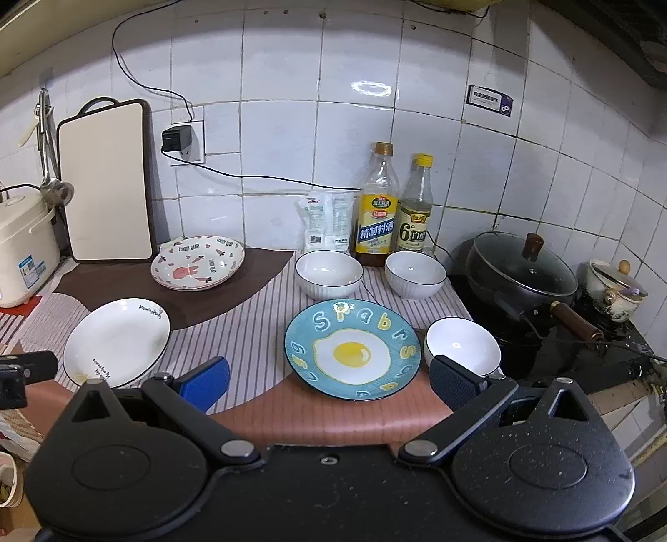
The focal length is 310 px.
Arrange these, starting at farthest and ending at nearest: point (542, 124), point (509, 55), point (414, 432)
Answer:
point (542, 124), point (509, 55), point (414, 432)

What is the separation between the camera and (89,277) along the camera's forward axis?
21.72 inches

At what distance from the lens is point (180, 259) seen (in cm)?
61.8

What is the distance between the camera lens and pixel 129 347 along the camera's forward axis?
41.8 centimetres

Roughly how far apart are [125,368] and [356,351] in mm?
354

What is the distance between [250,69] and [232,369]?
1.754ft

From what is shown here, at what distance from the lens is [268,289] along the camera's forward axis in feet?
1.869

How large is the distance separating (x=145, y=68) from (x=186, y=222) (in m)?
0.373

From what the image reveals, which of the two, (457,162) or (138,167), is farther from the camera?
(457,162)

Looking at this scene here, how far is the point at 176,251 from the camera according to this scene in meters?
0.623

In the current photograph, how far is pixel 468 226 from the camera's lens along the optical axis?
2.252 ft

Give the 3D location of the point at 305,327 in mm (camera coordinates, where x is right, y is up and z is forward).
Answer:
(-33, -59, 470)

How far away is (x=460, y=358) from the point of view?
42.8 centimetres

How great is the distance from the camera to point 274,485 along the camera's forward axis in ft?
0.155

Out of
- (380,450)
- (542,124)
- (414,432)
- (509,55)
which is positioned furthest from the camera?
(542,124)

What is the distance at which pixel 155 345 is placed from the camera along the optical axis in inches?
16.40

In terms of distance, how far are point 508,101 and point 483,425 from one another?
72.3 centimetres

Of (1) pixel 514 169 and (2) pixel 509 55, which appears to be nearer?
(2) pixel 509 55

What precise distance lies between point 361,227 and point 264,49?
412mm

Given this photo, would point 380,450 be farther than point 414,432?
No

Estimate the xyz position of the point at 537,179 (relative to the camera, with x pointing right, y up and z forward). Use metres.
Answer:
(0.526, 0.275, 0.609)

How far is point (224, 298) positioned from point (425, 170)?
18.13 inches

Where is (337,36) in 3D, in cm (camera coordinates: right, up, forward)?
(1.8, 47.3, 43.7)
